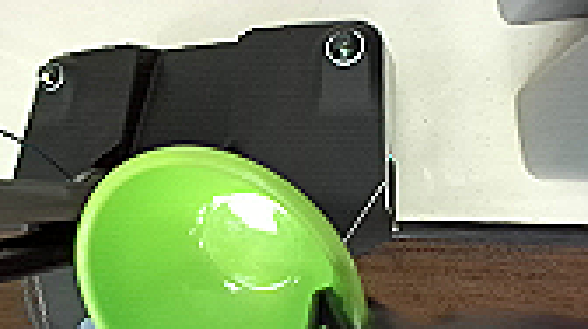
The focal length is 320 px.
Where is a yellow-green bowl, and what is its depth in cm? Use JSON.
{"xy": [218, 236], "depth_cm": 16.9}
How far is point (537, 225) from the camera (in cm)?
64.7
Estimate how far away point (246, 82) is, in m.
0.490
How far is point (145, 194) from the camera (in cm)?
15.2
